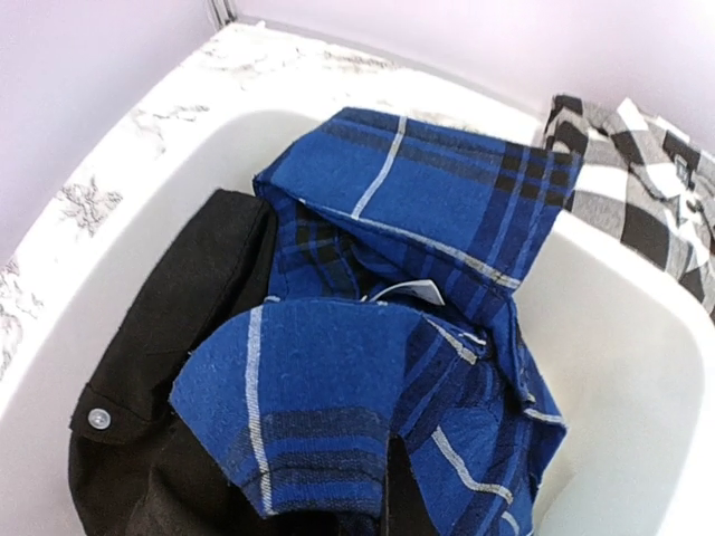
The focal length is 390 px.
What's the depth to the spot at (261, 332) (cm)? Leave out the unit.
7.8
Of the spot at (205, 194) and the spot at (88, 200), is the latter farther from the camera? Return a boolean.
True
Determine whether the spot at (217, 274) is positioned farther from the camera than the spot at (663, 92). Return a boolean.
False
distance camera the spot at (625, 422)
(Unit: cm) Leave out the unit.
15.0
